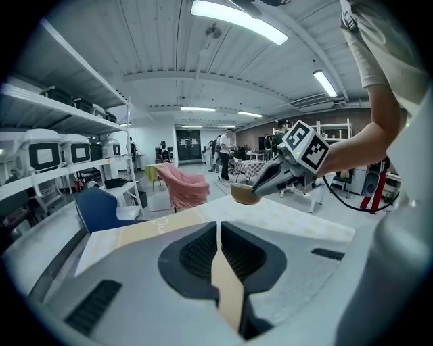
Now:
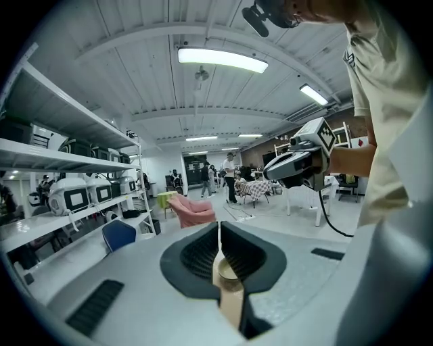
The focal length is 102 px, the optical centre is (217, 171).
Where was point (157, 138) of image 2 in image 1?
[149, 106]
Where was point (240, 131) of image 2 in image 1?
[240, 108]
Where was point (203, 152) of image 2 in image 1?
[197, 126]
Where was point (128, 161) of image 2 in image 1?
[114, 122]
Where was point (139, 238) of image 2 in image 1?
[123, 212]
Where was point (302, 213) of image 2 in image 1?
[295, 198]
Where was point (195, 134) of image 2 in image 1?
[191, 104]
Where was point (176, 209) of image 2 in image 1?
[165, 177]
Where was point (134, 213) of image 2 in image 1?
[118, 183]
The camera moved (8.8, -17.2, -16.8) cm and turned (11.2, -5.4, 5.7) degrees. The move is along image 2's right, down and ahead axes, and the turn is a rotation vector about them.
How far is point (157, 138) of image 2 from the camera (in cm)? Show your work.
Same point in image 1: (149, 106)
Lens distortion: too large to triangulate
Depth by eye ≈ 399.6 cm
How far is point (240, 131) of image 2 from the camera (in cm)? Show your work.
Same point in image 1: (240, 108)
Lens distortion: too large to triangulate
Depth by eye ≈ 471.1 cm
